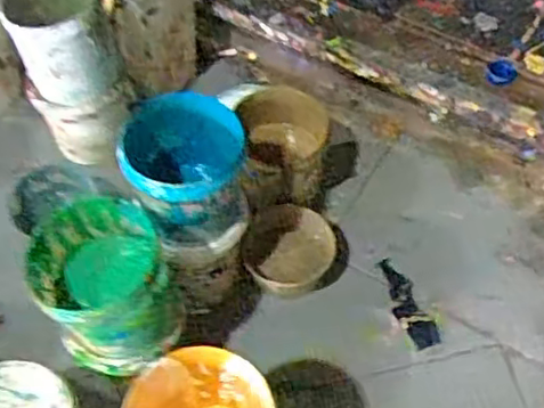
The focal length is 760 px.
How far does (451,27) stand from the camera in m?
1.03

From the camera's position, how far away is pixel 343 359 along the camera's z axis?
2.893ft

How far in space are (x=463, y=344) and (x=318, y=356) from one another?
0.17 m

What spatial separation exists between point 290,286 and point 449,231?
0.771ft

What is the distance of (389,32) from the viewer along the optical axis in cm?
102.8

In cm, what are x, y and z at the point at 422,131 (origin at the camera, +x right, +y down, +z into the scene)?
(21.1, -10.1, 106.7)

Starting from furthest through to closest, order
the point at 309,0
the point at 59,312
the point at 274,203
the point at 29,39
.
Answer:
the point at 309,0 → the point at 274,203 → the point at 29,39 → the point at 59,312

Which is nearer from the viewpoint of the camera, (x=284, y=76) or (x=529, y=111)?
(x=529, y=111)

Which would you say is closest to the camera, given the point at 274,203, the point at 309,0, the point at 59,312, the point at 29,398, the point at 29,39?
the point at 59,312

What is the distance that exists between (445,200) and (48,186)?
52.2 centimetres

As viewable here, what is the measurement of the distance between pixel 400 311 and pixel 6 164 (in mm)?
575

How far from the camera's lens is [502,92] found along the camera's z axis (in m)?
0.96

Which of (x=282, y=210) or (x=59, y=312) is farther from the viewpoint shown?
(x=282, y=210)

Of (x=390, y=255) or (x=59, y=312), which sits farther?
(x=390, y=255)

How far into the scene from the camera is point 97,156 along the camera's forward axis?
3.426ft

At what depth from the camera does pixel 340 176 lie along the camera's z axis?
1.01 meters

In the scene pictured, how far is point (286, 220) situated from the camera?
0.94 meters

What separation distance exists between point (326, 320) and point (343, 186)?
0.19 m

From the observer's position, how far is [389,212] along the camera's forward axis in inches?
39.39

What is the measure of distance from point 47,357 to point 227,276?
0.24m

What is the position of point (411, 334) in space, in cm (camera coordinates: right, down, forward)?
(16.5, 15.5, 90.3)

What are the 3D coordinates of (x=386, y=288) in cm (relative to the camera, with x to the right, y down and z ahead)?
(13.9, 10.4, 93.0)

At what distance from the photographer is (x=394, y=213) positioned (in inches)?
39.43
